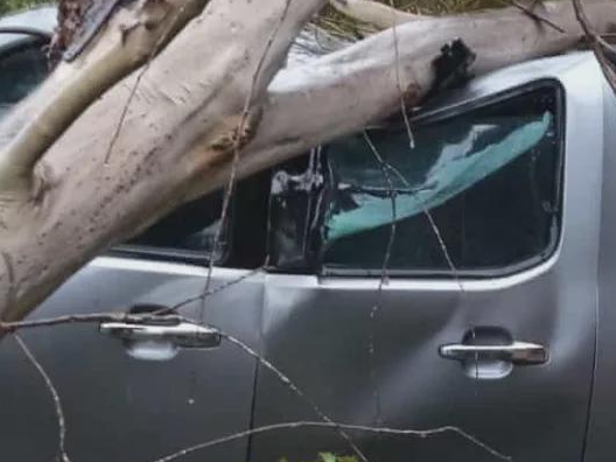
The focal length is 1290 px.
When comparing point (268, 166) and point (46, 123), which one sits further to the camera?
point (268, 166)

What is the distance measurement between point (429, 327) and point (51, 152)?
4.89 feet

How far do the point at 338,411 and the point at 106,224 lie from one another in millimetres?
1340

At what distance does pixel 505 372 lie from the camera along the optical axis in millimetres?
3214

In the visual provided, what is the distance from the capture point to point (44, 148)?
5.80 ft

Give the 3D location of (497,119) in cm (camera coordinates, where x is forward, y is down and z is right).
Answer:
(339, -29, 50)

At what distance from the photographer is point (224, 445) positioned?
317 centimetres

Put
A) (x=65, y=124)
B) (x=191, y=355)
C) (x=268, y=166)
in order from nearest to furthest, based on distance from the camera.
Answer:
(x=65, y=124) → (x=268, y=166) → (x=191, y=355)

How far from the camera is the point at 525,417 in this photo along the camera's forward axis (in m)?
3.22

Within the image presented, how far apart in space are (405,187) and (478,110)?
29cm

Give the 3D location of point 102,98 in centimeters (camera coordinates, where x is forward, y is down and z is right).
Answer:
(199, -20, -31)

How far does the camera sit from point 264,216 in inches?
128

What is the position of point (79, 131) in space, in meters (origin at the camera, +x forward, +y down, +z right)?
(1.96, -0.15, -0.34)

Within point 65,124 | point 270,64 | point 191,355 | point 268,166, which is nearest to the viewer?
point 65,124

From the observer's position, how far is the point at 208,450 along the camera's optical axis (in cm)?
318

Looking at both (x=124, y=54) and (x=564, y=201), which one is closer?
(x=124, y=54)

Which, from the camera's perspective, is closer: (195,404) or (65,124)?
(65,124)

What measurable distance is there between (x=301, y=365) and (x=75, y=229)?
1330 millimetres

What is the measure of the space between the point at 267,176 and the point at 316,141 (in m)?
0.70

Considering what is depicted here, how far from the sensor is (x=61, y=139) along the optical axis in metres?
1.95

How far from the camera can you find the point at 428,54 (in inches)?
126

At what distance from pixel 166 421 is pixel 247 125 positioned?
1.25 meters

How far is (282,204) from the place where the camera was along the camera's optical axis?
10.7 feet
